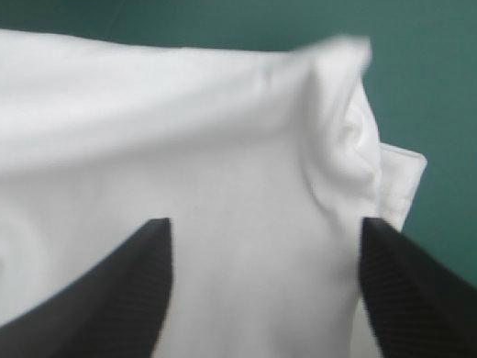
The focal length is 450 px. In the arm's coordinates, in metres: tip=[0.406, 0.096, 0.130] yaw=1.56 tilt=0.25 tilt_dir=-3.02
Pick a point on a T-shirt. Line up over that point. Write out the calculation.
T-shirt: at (149, 143)
Where the gripper would land: (265, 203)
Gap right in the image: about -0.041 m
Gap up in the image: about 0.023 m
Image right, in the arm's axes = (cos(yaw), sin(yaw)) = (cos(1.56), sin(1.56)) = (0.011, 1.000)
Image up, in the arm's axes = (-sin(yaw), cos(yaw)) = (-1.000, 0.011)
Move = gap right * image right + gap up * image up = -0.041 * (0.011, 1.000) + 0.023 * (-1.000, 0.011) = (-0.023, -0.041) m
Goal = tip + move = (0.406, 0.096) + (-0.023, -0.041) = (0.383, 0.055) m
Distance to move = sqrt((-0.023)^2 + (-0.041)^2) = 0.047 m
Lined up already (within 0.02 m)? 0.047 >= 0.02, so no
